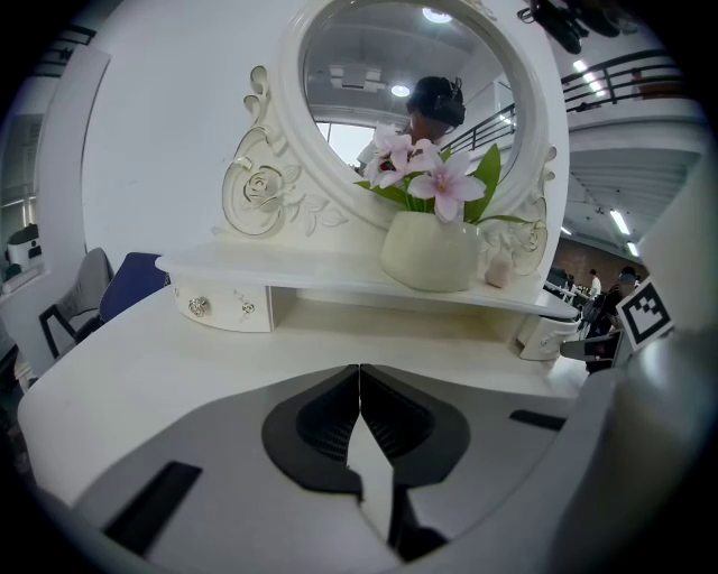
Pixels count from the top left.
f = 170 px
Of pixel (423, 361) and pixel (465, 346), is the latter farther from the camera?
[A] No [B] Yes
[B]
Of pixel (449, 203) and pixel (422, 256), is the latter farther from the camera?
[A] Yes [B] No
[A]
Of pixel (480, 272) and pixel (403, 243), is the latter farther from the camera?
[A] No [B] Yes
[A]
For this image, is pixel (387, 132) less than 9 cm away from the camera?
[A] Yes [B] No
[B]
